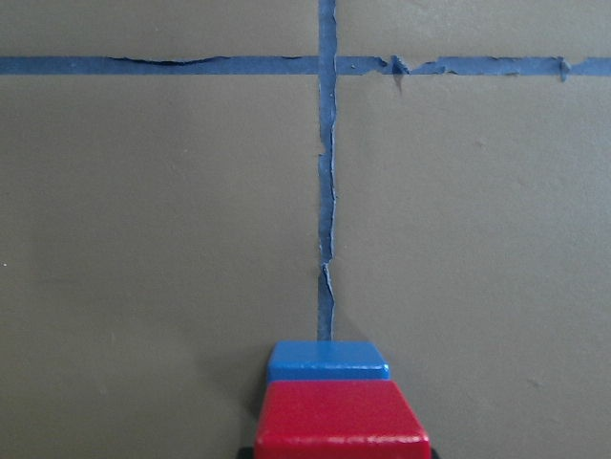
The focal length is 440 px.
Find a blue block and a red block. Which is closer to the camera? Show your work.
Blue block: pixel (326, 360), depth ≈ 18.8 cm
Red block: pixel (343, 421), depth ≈ 14.2 cm
Comparison: 14.2 < 18.8
Closer: red block
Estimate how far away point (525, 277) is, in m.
0.230
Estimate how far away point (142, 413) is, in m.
0.226
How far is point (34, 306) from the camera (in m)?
0.229
